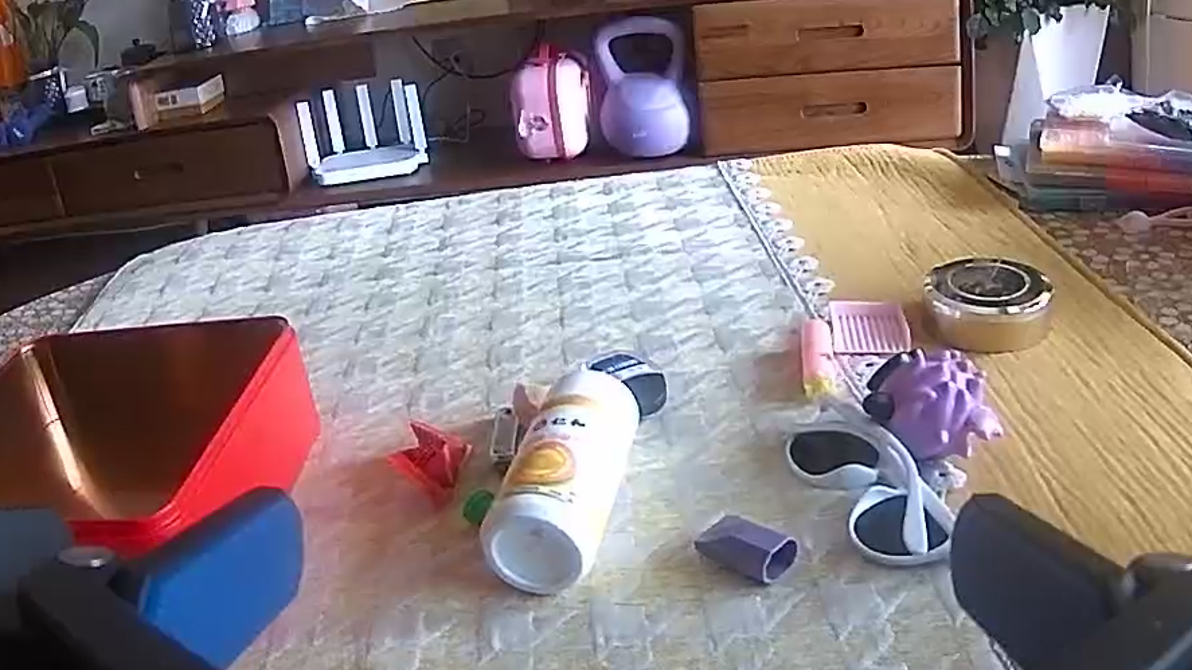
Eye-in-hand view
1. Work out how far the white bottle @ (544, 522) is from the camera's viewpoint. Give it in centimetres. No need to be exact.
36cm, roughly.
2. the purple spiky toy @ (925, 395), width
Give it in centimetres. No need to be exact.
Around 5cm, I'd say.
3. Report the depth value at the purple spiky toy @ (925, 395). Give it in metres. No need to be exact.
I'd say 0.41m.
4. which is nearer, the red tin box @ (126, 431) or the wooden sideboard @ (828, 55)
The red tin box is closer to the camera.
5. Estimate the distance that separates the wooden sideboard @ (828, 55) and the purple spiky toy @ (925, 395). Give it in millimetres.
Around 1472mm.
